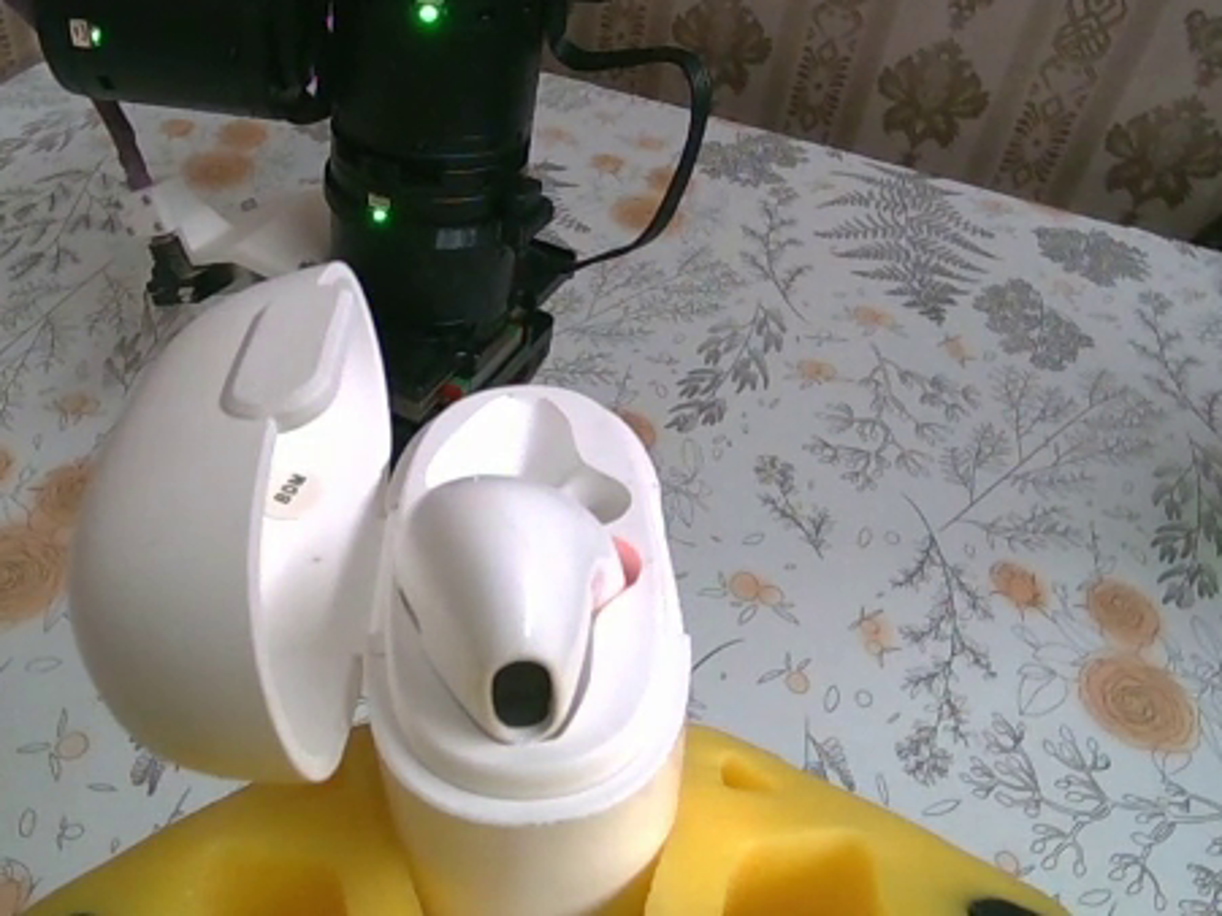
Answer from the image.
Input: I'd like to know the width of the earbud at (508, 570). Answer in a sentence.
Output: The earbud at (508, 570) is approximately 1.2 centimeters in width.
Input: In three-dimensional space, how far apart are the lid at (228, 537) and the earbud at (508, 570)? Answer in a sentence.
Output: The straight-line distance between the lid at (228, 537) and the earbud at (508, 570) is 1.5 centimeters.
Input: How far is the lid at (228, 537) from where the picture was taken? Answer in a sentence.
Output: The lid at (228, 537) has a depth from the camera of 5.5 centimeters.
